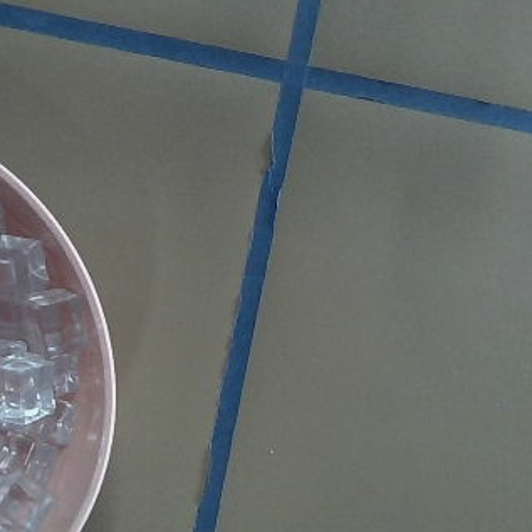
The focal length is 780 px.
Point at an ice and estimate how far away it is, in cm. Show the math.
Pixel: (19, 383)
Opposite edges: (20, 356), (20, 422)
Apparent size = 422 - 356 = 66 px
Physical size: about 2.7 cm
Depth = focal length * physical size / apparent size = 780 * 2.7 / 66 = 31.9 cm
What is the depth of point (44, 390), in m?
0.324
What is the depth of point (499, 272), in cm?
36.9
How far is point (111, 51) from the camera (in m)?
0.357
